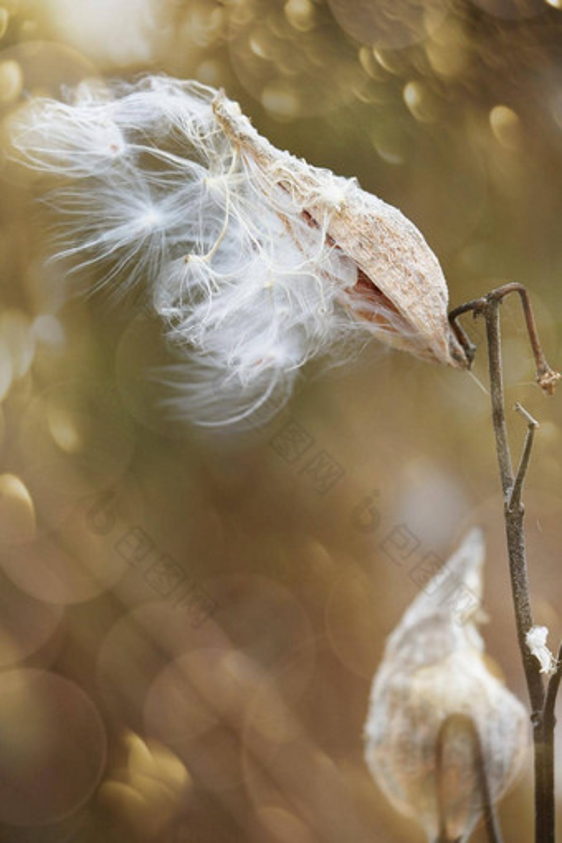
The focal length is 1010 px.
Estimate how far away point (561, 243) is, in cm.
29.7
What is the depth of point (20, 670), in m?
0.311
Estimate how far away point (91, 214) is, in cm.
29.6
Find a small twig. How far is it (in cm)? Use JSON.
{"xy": [523, 458], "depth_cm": 23.9}
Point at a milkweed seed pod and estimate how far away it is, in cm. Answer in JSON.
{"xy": [232, 242], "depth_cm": 27.8}
